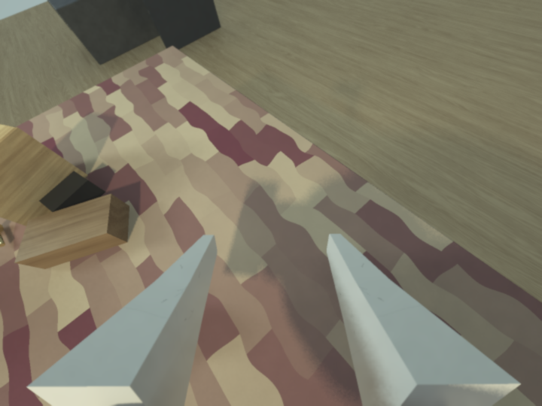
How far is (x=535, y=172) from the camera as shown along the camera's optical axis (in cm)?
78.5

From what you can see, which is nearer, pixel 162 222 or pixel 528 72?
pixel 162 222

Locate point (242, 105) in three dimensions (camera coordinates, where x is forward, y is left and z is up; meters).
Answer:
(0.238, 0.031, 0.108)

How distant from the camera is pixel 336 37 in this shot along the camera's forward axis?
1410 mm

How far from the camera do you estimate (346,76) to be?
1200 mm

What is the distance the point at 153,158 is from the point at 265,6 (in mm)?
2244

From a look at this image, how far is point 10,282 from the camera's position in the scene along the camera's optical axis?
0.556ft

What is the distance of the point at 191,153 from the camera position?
0.21 m

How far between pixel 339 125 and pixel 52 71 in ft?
7.55

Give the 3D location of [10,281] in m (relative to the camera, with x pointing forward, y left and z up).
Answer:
(0.170, 0.207, -0.062)

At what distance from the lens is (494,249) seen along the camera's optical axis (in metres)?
0.68

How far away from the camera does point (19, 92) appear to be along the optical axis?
5.336 feet

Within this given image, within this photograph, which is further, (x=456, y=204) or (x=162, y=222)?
(x=456, y=204)

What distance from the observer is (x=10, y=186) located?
0.17m

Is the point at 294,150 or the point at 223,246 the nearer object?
the point at 223,246

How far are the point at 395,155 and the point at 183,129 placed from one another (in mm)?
922

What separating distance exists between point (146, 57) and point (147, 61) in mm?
1761
